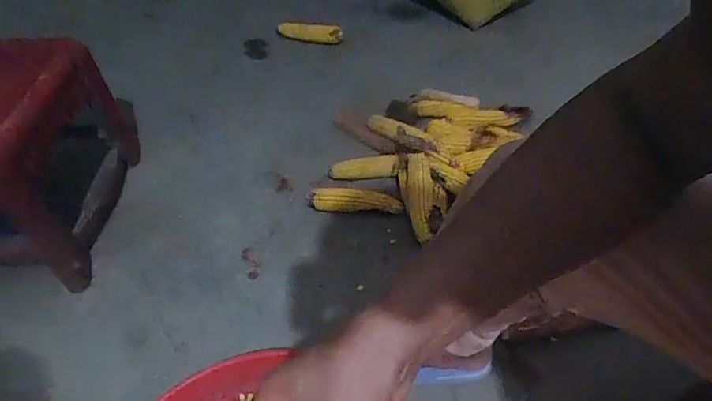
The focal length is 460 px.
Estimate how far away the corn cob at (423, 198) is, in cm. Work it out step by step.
Opposite edges: (423, 153), (421, 243)
Real size ~ 18.7 cm
Size in the image = sqrt((423 - 421)**2 + (243 - 153)**2) = 90 px
Depth = focal length * real size / size in the image = 460 * 18.7 / 90 = 95.6 cm
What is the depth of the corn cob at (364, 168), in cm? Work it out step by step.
Opposite edges: (328, 171), (399, 164)
Real size ~ 16.5 cm
Size in the image = sqrt((399 - 328)**2 + (171 - 164)**2) = 71 px
Depth = focal length * real size / size in the image = 460 * 16.5 / 71 = 106.9 cm
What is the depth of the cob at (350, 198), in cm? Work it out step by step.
Opposite edges: (308, 200), (401, 202)
Real size ~ 20.2 cm
Size in the image = sqrt((401 - 308)**2 + (202 - 200)**2) = 93 px
Depth = focal length * real size / size in the image = 460 * 20.2 / 93 = 99.9 cm
